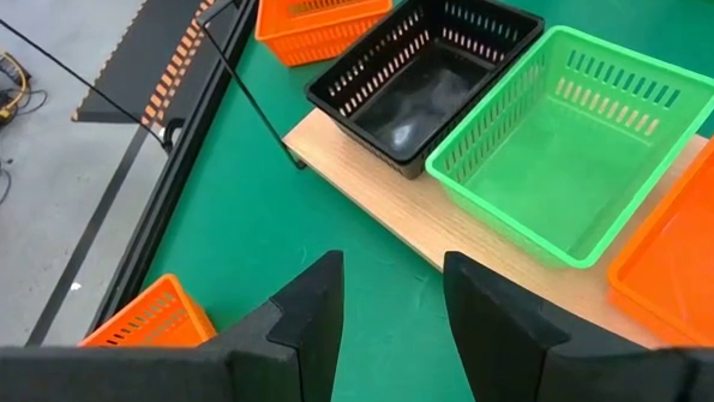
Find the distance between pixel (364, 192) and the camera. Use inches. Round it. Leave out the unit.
13

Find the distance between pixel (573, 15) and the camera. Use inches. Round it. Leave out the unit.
17

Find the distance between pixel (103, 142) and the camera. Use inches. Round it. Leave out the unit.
77

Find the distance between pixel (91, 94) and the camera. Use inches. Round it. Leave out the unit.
85

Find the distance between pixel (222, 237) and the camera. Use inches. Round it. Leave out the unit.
16

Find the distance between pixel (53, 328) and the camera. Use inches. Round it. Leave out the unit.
60

